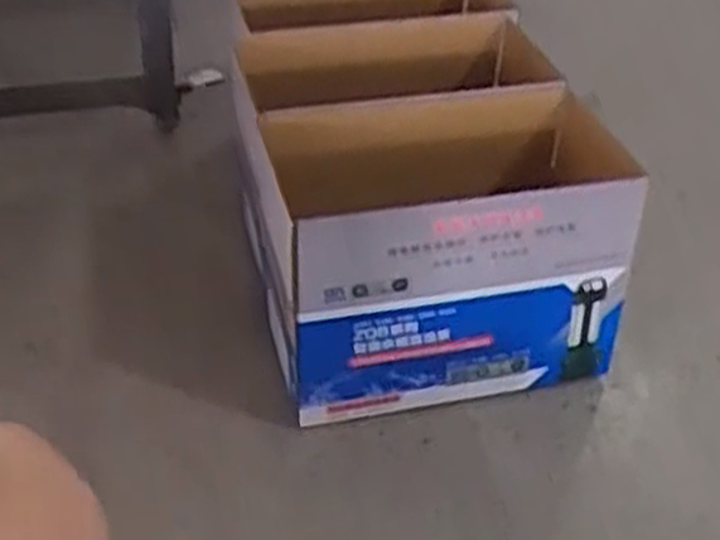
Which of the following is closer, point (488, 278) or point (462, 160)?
point (488, 278)

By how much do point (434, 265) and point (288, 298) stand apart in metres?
0.178

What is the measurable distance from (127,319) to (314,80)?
40.7cm

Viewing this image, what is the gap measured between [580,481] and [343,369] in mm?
295

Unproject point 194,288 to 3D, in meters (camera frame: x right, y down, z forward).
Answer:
(-0.217, 0.024, 1.305)

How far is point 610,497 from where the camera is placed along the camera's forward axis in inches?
44.15

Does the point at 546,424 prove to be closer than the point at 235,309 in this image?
Yes

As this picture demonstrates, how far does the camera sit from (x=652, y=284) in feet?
4.531

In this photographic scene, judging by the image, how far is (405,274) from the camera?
1037 millimetres

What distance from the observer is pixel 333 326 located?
1.061 meters

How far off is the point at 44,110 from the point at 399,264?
78.8cm

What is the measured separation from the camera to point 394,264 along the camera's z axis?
1019 mm

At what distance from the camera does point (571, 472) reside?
1110 millimetres

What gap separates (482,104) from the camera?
1.133 m

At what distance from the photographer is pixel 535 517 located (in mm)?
1134

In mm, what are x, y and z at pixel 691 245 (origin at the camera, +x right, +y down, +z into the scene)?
(513, -38, 1543)

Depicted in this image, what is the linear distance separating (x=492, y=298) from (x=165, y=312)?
46.4 cm

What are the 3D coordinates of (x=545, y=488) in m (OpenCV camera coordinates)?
(0.208, 0.246, 1.118)

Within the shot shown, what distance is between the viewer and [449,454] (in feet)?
3.719

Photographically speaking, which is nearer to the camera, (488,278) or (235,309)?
(488,278)

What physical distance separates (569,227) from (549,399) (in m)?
0.222
